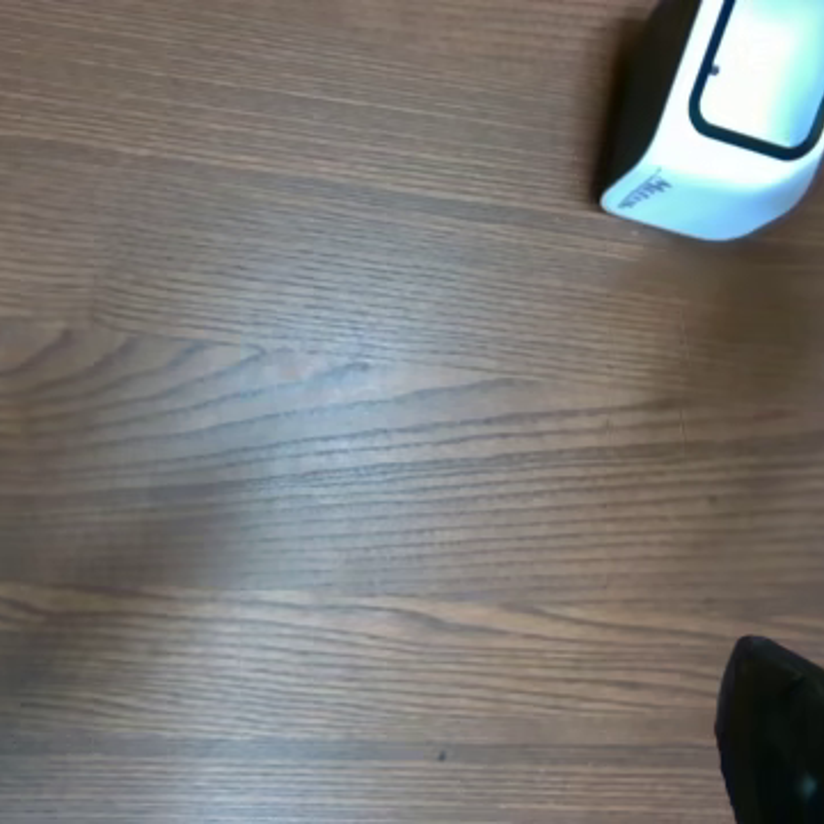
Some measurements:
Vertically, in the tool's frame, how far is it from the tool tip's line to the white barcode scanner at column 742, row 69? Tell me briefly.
Just 2.6 inches up.

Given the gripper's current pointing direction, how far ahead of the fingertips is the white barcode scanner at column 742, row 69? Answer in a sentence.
It's 12.2 inches.

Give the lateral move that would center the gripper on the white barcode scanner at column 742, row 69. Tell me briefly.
About 7.8 inches right, I think.

